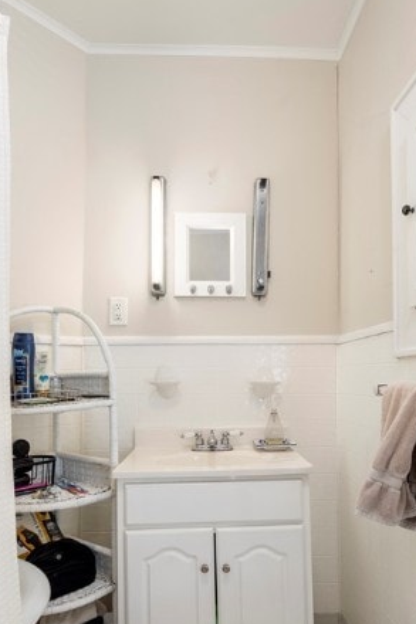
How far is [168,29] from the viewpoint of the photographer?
1903 millimetres

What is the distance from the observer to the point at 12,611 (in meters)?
0.86

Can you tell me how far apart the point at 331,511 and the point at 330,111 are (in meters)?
1.69

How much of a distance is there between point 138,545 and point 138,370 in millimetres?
710

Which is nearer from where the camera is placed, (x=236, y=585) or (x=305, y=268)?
(x=236, y=585)

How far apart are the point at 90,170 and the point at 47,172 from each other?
0.19 metres

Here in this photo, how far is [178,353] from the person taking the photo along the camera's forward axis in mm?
1854

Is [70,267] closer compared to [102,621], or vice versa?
[102,621]

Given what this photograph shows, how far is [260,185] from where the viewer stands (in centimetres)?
186

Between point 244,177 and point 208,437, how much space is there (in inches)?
42.7

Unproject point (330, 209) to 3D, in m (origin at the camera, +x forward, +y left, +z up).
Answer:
(1.93, -0.52, 0.43)

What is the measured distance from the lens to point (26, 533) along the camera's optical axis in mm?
1449

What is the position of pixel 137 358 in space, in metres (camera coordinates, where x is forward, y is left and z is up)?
(1.86, 0.29, -0.20)

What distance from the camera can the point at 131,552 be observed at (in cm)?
131

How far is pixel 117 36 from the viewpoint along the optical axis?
1951 millimetres

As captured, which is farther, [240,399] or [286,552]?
[240,399]

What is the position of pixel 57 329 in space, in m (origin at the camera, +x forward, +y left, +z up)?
(1.64, 0.53, -0.07)

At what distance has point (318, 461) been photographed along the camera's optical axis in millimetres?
1799

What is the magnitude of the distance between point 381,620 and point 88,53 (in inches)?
94.3

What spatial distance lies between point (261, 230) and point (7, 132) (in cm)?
105

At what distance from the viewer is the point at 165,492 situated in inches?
52.8
